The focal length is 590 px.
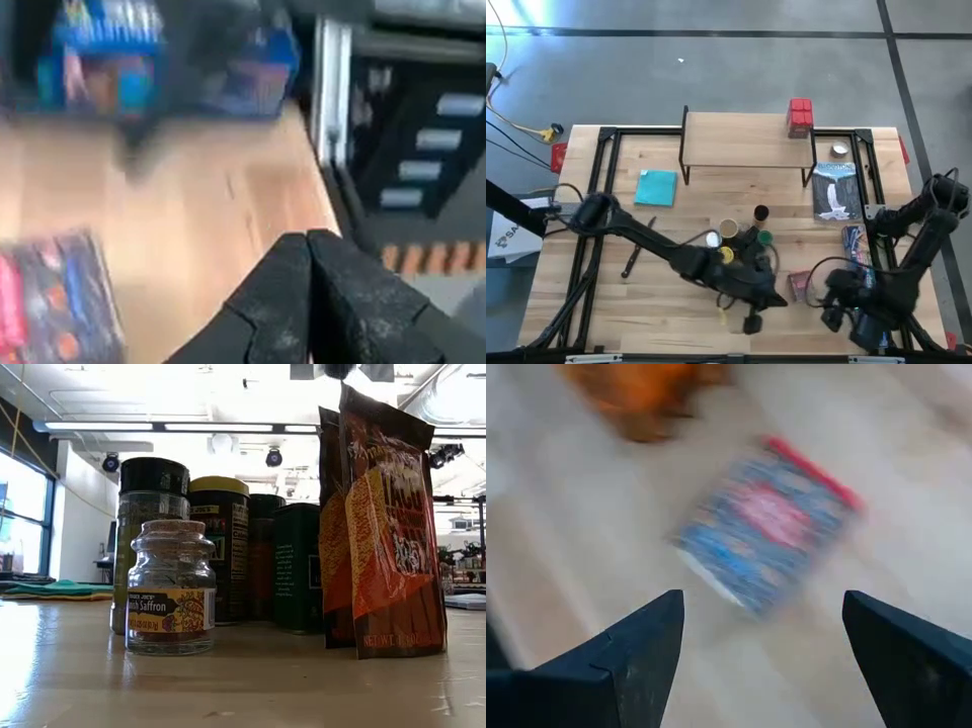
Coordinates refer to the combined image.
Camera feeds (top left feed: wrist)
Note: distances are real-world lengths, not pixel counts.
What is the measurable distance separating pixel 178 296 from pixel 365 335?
249 mm

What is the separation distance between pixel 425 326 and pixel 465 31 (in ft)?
1.716

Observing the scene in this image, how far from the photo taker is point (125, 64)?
0.347 metres

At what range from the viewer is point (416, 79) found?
1.636 ft

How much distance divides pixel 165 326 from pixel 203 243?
0.057 meters

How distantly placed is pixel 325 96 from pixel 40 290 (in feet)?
0.766

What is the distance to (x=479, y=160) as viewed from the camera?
592 millimetres

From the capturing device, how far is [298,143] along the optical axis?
0.410 metres

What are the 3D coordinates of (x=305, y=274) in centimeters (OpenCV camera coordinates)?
(0.9, 1.3, 8.5)

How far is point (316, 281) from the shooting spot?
0.287ft

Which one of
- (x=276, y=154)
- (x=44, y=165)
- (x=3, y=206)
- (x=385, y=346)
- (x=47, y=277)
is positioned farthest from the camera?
(x=276, y=154)

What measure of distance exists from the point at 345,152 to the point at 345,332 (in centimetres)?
33.6

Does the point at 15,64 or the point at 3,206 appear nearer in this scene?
the point at 15,64

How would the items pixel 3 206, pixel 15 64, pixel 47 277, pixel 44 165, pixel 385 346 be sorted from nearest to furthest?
pixel 385 346
pixel 15 64
pixel 47 277
pixel 3 206
pixel 44 165

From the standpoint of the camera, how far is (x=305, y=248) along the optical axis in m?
0.095

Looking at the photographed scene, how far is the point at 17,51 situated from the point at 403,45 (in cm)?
34.7

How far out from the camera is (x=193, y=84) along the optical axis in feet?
0.719

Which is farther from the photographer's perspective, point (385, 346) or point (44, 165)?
point (44, 165)

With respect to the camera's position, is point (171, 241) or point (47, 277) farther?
point (171, 241)

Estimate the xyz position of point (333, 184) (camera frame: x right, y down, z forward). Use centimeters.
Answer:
(6.0, 0.1, 39.2)

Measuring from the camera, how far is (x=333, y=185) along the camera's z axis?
39.1cm

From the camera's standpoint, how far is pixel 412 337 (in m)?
0.066

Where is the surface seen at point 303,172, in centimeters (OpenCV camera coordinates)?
(4.0, -0.6, 39.2)
